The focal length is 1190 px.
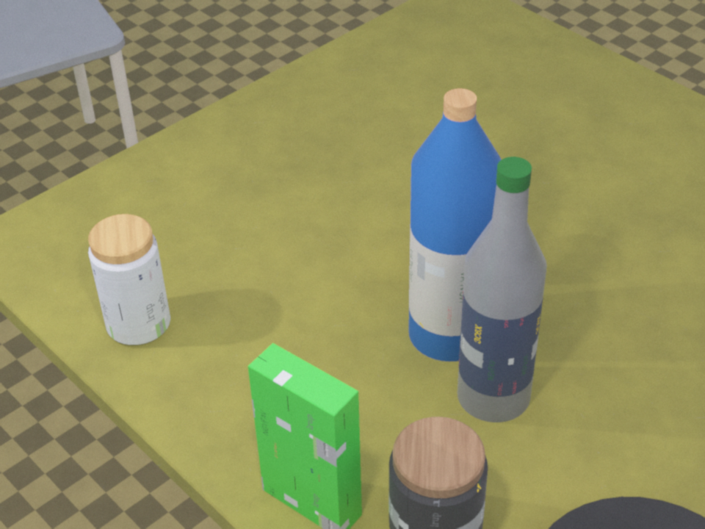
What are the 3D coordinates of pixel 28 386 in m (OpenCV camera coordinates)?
(-0.672, 0.252, 2.468)

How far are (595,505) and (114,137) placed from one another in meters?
2.21

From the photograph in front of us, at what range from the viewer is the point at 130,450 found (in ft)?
7.67

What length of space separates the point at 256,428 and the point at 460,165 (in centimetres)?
30.7

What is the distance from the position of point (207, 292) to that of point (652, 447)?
1.698 feet

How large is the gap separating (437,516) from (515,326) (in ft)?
0.64

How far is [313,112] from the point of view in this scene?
1.61m

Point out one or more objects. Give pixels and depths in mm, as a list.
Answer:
- bottle (501, 304): 1096 mm

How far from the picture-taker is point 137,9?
3537 millimetres

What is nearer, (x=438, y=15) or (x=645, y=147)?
(x=645, y=147)

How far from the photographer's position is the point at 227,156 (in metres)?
1.54

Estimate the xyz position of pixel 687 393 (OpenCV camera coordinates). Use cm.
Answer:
(34.7, 13.4, 123.4)

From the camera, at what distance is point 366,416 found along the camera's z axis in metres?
1.22

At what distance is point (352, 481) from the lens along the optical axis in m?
1.08

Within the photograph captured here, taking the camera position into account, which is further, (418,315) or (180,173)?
(180,173)

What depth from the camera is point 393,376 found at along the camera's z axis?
1.26 meters

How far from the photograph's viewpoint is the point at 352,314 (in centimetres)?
132.7

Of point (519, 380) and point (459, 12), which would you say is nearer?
point (519, 380)
